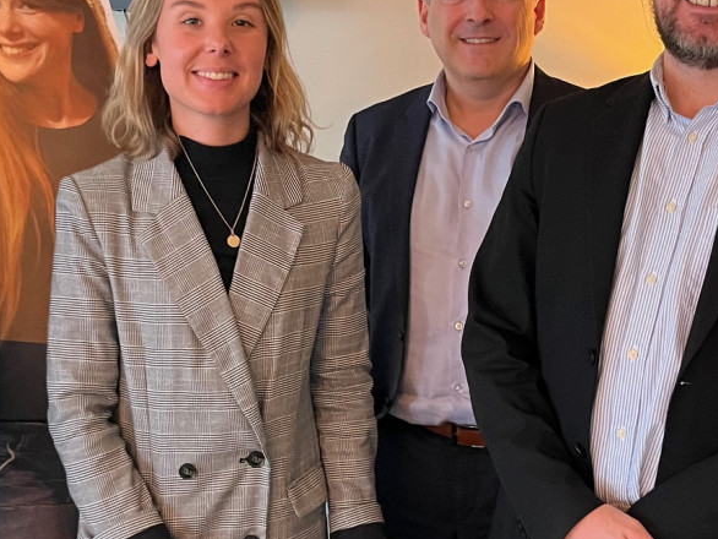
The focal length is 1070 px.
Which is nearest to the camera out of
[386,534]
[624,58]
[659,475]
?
[659,475]

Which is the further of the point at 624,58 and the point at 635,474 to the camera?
the point at 624,58

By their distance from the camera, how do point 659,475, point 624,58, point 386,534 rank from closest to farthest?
point 659,475 < point 386,534 < point 624,58

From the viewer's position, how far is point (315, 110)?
3.08 meters

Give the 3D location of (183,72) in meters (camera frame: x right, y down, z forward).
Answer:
(-0.27, -0.30, 1.66)

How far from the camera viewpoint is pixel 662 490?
4.91 feet

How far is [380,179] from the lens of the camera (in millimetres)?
2174

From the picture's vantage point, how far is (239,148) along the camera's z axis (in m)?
1.73

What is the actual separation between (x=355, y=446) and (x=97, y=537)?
430mm

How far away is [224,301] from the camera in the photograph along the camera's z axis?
1614mm

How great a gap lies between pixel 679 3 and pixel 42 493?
56.9 inches

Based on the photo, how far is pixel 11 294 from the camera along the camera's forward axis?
206 centimetres

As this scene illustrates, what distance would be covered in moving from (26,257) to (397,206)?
0.73 meters

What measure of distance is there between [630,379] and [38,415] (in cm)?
114

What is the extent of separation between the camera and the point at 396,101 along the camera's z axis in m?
2.27

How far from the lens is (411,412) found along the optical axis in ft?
6.80

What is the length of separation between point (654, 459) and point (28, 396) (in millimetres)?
1189

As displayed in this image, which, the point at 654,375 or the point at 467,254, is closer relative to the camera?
the point at 654,375

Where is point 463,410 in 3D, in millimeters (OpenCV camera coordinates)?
(200, 271, 2029)

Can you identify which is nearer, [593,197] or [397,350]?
[593,197]

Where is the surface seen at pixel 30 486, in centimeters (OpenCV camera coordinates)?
(-64, 42, 206)

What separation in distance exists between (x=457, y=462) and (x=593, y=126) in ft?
2.31

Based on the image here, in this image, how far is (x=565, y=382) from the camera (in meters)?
1.62
